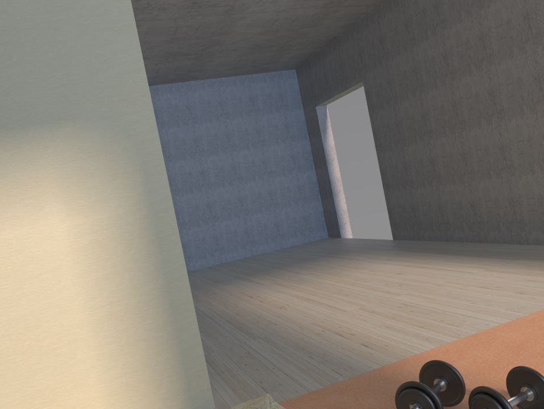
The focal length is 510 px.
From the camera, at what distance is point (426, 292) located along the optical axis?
360 cm

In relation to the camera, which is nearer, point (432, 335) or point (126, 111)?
point (126, 111)

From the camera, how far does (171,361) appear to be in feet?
7.40

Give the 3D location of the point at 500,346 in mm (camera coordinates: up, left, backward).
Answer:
(-656, -1057, -2351)

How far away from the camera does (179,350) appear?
2.27 meters

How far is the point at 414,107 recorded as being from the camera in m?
5.65

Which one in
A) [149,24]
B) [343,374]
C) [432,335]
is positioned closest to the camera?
[343,374]

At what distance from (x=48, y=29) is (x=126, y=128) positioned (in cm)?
51

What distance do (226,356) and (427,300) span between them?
137 cm

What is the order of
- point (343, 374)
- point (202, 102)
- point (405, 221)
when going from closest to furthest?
point (343, 374), point (405, 221), point (202, 102)

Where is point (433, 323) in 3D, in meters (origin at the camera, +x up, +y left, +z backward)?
(-0.67, -0.92, -2.88)

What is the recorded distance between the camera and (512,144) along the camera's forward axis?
4.49 meters

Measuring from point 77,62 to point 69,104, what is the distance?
0.60 ft

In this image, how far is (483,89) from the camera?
4687 mm

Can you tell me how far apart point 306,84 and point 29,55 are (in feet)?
20.4

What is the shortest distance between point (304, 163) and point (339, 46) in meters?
2.04

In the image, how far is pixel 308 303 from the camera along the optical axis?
399cm

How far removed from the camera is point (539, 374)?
165cm

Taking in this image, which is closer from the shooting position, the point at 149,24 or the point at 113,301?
the point at 113,301

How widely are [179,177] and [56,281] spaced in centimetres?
552

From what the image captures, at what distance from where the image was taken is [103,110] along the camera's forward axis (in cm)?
221

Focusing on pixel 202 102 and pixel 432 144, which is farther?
pixel 202 102

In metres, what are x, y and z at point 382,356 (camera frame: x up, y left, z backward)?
(-0.75, -0.55, -2.54)
